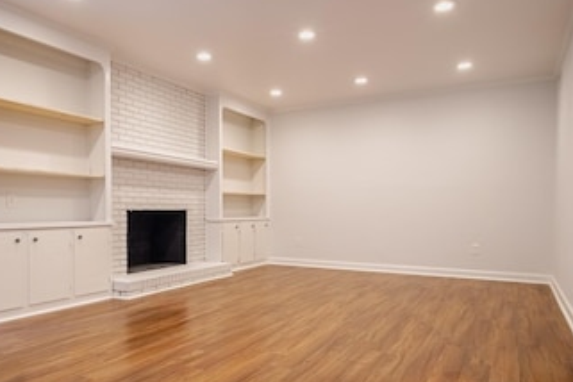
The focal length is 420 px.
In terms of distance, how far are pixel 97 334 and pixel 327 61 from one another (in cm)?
387

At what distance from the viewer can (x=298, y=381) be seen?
7.58ft

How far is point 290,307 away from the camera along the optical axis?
408 centimetres

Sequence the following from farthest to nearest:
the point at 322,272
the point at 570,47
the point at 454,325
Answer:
the point at 322,272
the point at 570,47
the point at 454,325

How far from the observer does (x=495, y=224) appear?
19.9ft

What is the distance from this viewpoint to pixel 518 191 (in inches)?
235

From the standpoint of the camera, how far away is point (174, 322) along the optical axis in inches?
138

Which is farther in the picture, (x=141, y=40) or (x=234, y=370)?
(x=141, y=40)

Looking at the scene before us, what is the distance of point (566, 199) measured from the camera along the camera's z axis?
4349mm

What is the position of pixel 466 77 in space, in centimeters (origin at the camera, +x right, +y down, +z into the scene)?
(238, -149, 593)

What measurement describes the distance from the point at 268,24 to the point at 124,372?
3.23m

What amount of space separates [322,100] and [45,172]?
4.41m

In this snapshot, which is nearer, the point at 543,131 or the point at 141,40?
the point at 141,40

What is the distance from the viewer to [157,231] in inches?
233

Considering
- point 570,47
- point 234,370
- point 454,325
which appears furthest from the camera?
point 570,47

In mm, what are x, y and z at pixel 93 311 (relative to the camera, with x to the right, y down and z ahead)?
(-1856, 1162, 3857)

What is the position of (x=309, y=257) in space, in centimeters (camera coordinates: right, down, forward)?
(36, 117, 720)

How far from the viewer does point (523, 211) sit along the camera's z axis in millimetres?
5932

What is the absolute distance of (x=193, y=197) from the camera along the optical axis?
6.21m

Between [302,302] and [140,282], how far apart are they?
1.84 m

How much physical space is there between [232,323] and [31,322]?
5.71 feet

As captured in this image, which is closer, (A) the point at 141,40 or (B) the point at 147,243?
(A) the point at 141,40

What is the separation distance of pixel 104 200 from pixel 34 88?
50.8 inches
